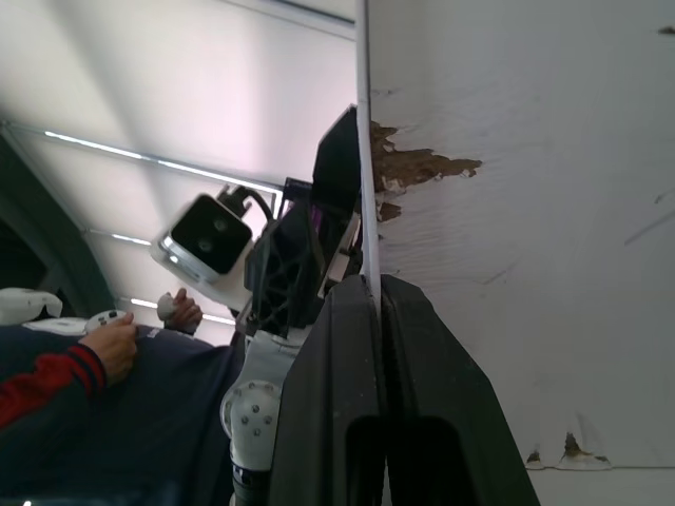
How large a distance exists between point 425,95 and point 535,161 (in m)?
0.039

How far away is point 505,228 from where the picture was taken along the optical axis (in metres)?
0.118

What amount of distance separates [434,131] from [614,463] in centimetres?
10.1

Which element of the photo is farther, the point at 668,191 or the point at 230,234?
the point at 230,234

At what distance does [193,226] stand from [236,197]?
0.030 meters

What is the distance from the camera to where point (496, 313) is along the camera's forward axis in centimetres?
11.2

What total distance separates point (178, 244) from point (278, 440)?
0.589 feet

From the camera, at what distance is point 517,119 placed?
0.129 metres

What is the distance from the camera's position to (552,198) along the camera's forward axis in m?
0.121

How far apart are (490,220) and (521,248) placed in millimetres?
11

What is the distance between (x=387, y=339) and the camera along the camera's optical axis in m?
0.074

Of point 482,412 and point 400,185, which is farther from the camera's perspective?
point 400,185

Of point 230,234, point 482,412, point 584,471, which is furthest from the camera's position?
point 230,234

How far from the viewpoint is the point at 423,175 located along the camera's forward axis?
0.398 ft

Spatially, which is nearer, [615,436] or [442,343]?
[442,343]

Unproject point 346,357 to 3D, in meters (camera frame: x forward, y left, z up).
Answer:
(0.067, -0.002, -0.017)

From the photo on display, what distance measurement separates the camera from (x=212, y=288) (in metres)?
0.234

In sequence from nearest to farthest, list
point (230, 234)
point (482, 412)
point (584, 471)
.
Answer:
point (482, 412), point (584, 471), point (230, 234)

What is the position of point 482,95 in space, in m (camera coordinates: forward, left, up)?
(0.131, -0.048, 0.049)

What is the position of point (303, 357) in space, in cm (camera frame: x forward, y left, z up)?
(7.1, 0.5, -1.8)

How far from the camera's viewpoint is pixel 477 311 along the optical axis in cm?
11.3

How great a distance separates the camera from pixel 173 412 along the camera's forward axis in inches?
34.88

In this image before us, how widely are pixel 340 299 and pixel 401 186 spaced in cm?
5.1
